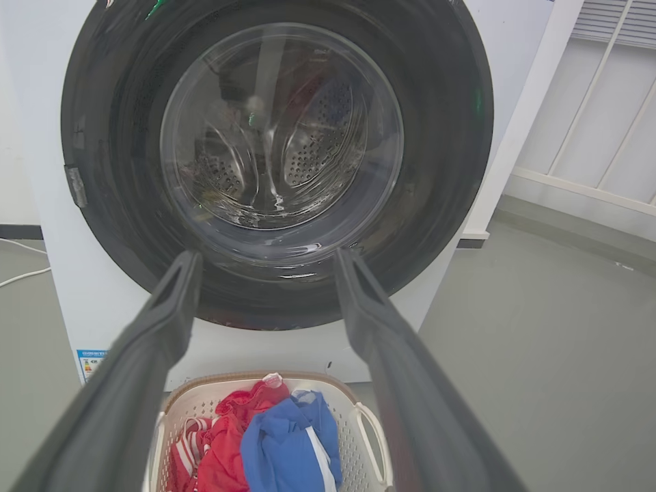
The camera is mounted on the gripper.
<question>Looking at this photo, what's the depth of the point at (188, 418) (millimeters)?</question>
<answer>500 mm</answer>
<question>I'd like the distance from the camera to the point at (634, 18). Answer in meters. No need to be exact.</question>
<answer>1.51 m</answer>
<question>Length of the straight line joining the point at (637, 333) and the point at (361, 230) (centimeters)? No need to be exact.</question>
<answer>114 cm</answer>
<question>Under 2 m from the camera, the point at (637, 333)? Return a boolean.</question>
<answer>true</answer>
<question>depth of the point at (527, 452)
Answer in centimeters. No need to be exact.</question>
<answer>69 cm</answer>
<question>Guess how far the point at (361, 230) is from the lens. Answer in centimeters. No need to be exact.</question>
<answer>50 cm</answer>
